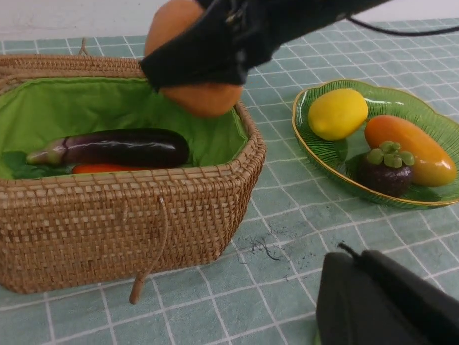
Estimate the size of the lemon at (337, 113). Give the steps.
Actual size ≈ 7.6 cm
Endpoints: (312, 129), (363, 98)
Size in pixels = √((363 - 312)² + (129 - 98)²) = 60 px
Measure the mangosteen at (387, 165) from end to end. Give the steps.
Actual size ≈ 6.0 cm
Endpoints: (378, 192), (395, 142)
Size in pixels = √((395 - 378)² + (192 - 142)²) = 53 px
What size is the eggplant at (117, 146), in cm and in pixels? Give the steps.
Actual size ≈ 14.3 cm
Endpoints: (47, 145), (189, 148)
Size in pixels = √((189 - 47)² + (148 - 145)²) = 142 px
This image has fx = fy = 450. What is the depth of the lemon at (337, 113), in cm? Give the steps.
Distance = focal length × actual size / size in pixels = 450 × 7.6 / 60 = 57.0 cm
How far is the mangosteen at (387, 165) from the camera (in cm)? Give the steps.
Distance = focal length × actual size / size in pixels = 450 × 6.0 / 53 = 50.9 cm
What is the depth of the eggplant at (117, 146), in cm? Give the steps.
Distance = focal length × actual size / size in pixels = 450 × 14.3 / 142 = 45.3 cm
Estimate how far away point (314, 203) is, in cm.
51.9
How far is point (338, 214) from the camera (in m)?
0.508
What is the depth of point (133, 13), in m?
0.736
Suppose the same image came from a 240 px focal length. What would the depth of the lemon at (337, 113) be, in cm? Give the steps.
Distance = focal length × actual size / size in pixels = 240 × 7.6 / 60 = 30.4 cm
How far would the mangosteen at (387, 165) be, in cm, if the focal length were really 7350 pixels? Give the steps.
Distance = focal length × actual size / size in pixels = 7350 × 6.0 / 53 = 832.1 cm
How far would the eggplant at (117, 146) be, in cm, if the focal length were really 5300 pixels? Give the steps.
Distance = focal length × actual size / size in pixels = 5300 × 14.3 / 142 = 533.7 cm
